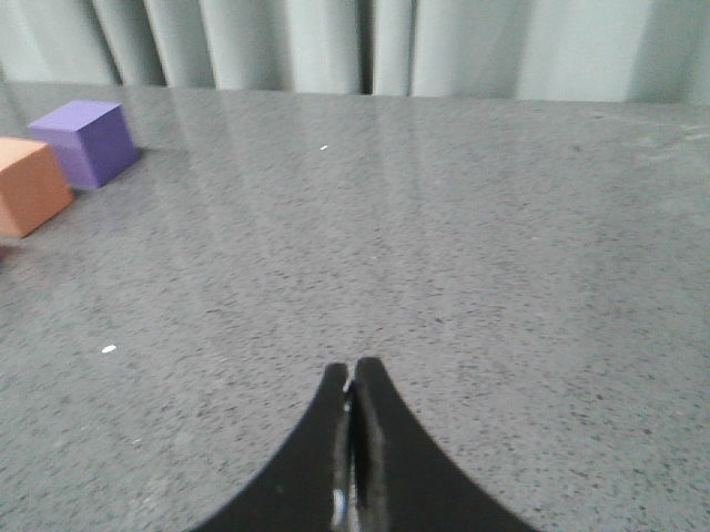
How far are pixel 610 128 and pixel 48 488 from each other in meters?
0.533

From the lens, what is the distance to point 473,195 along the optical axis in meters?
0.459

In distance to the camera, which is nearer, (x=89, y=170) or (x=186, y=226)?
(x=186, y=226)

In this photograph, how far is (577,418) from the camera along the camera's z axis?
11.21 inches

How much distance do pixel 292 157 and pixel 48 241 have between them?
226 millimetres

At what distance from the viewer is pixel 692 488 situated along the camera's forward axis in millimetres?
251

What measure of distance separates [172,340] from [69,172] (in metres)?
0.264

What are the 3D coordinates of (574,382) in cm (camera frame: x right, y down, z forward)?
(12.2, 7.1, 30.2)

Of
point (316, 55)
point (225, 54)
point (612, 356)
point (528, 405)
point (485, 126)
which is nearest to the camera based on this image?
point (528, 405)

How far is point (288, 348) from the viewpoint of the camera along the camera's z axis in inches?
13.37

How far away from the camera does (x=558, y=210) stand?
0.433m

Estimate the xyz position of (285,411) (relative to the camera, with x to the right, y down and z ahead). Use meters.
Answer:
(-0.037, 0.088, 0.303)

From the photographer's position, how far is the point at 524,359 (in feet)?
1.043

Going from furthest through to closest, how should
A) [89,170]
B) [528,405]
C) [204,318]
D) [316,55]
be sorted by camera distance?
[316,55] > [89,170] > [204,318] > [528,405]

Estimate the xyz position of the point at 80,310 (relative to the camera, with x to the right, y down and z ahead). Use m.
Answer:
(-0.189, 0.040, 0.385)

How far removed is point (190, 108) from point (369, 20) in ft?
0.770

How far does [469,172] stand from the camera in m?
0.488

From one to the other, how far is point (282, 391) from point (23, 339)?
0.615ft

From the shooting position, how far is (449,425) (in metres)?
0.288

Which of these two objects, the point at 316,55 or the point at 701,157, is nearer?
the point at 701,157

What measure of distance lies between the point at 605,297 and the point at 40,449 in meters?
0.344

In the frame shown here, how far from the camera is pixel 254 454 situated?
11.18 inches

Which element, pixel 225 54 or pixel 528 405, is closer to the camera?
pixel 528 405
